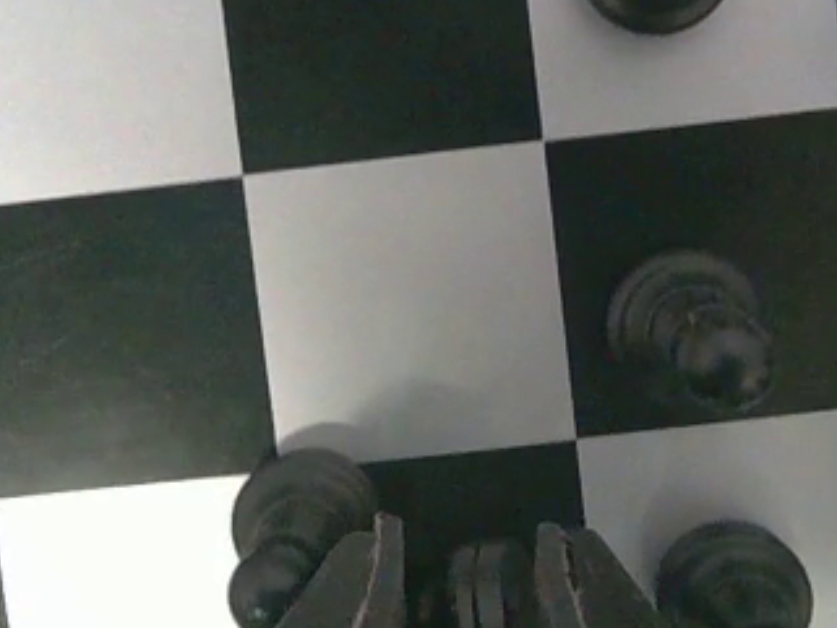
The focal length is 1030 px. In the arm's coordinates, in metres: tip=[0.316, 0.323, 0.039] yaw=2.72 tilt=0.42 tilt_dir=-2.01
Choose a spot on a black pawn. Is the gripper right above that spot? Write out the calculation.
Black pawn: pixel (731, 585)
Spot straight below the gripper: (470, 583)
Gap right in the image ≈ 0.025 m
Gap up in the image ≈ -0.002 m
Image right, in the arm's axes = (cos(yaw), sin(yaw)) = (cos(2.72), sin(2.72)) = (-0.912, 0.409)
Image up, in the arm's axes = (-sin(yaw), cos(yaw)) = (-0.409, -0.912)
Move = gap right * image right + gap up * image up = 0.025 * (-0.912, 0.409) + (-0.002) * (-0.409, -0.912) = (-0.022, 0.012) m
Goal = tip + move = (0.316, 0.323) + (-0.022, 0.012) = (0.294, 0.335) m
Distance to move = sqrt((-0.022)^2 + 0.012^2) = 0.025 m
Lined up (within 0.02 m)? 0.025 >= 0.02, so no
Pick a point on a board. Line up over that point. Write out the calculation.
Board: pixel (129, 108)
Spot straight below the gripper: (470, 583)
Gap right in the image ≈ -0.035 m
Gap up in the image ≈ 0.047 m
Image right, in the arm's axes = (cos(yaw), sin(yaw)) = (cos(2.72), sin(2.72)) = (-0.912, 0.409)
Image up, in the arm's axes = (-sin(yaw), cos(yaw)) = (-0.409, -0.912)
Move = gap right * image right + gap up * image up = -0.035 * (-0.912, 0.409) + 0.047 * (-0.409, -0.912) = (0.013, -0.057) m
Goal = tip + move = (0.316, 0.323) + (0.013, -0.057) = (0.329, 0.266) m
Distance to move = sqrt(0.013^2 + (-0.057)^2) = 0.058 m
Already lined up (within 0.02 m)? 0.058 >= 0.02, so no
